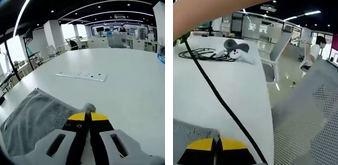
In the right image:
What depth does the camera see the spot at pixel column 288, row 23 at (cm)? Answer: 558.6 centimetres.
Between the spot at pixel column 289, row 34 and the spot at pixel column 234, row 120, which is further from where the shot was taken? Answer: The spot at pixel column 289, row 34.
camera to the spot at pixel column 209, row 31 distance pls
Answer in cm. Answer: 171.8 centimetres.
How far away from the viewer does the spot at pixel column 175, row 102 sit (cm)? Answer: 19.3 centimetres.
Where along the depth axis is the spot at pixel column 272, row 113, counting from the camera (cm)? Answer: 27.2 centimetres.
